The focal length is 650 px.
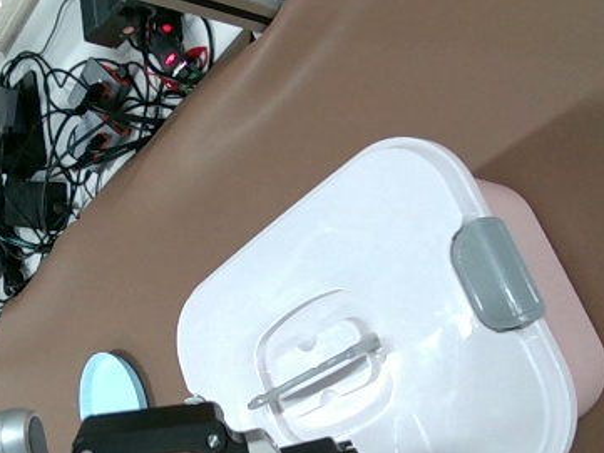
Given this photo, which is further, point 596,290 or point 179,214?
point 179,214

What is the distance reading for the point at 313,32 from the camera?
66.6 centimetres

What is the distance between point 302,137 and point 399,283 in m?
0.31

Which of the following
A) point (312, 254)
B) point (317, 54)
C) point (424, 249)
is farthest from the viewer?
point (317, 54)

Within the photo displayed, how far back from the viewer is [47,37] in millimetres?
1127

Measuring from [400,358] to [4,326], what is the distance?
1.08 metres

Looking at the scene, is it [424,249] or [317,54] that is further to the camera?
[317,54]

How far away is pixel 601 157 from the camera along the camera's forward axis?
482 mm

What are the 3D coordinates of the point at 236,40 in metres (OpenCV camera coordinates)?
(-0.075, -0.213, 0.758)

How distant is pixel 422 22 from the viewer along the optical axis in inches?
23.19

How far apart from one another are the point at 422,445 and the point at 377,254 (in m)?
0.13

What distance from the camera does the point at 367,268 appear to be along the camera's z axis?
0.44 metres

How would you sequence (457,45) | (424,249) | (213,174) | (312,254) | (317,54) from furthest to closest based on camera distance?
(213,174) → (317,54) → (457,45) → (312,254) → (424,249)

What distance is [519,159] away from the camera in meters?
0.53

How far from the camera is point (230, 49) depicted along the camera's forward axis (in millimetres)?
772

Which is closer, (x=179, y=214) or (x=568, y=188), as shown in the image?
(x=568, y=188)

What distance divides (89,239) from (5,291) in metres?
0.35

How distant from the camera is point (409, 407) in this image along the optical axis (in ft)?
1.35

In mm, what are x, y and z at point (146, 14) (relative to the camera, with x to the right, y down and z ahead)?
(-203, -276, 857)

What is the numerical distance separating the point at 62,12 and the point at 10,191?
1.100ft

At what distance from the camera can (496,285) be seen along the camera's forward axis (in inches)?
14.46

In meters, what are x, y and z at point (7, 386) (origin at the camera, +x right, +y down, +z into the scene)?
(-0.594, 0.324, 1.270)

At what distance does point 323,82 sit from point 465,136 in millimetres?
173
